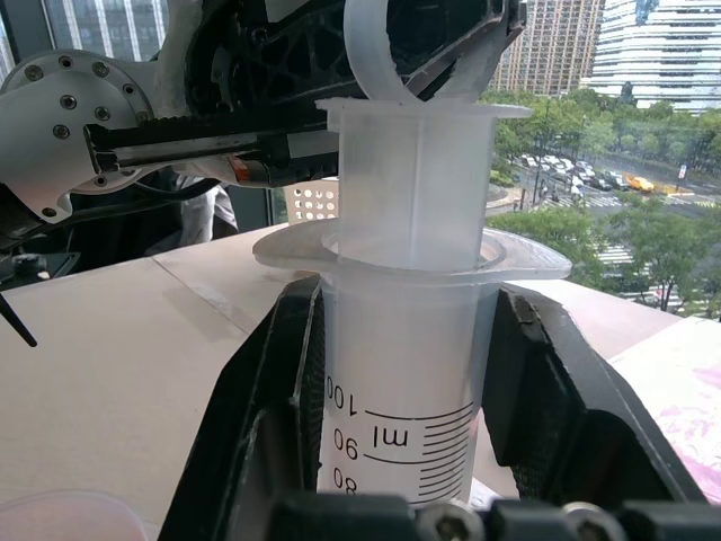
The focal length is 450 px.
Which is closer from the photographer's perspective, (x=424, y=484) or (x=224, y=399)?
(x=224, y=399)

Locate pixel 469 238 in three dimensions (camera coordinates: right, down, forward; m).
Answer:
(0.020, -0.006, 0.079)

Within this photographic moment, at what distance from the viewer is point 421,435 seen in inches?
3.35

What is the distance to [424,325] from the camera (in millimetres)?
79

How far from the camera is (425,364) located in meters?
0.081

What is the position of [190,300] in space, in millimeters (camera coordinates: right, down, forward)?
(-187, 35, 516)

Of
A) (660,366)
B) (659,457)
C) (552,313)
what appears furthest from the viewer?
(660,366)

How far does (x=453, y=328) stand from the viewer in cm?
8.0

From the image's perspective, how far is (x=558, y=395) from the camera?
0.204 ft

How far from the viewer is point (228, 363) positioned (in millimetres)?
68

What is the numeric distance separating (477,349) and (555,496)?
0.027 metres

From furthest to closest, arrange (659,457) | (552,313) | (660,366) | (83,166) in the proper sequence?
(660,366) > (83,166) > (552,313) > (659,457)

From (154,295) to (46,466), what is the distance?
25.5 cm

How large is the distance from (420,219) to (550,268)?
25mm

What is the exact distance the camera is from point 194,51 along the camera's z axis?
5.07 inches

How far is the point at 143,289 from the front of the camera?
553mm

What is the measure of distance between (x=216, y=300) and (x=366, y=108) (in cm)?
46.8

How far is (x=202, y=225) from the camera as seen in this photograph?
35.15 inches

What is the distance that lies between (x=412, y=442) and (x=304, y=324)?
0.032m

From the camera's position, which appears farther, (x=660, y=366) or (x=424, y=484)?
(x=660, y=366)

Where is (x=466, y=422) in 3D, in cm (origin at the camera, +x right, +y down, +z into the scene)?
(2.3, 3.0, 8.9)

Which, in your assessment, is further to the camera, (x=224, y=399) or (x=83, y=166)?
(x=83, y=166)

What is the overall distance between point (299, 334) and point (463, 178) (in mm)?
38
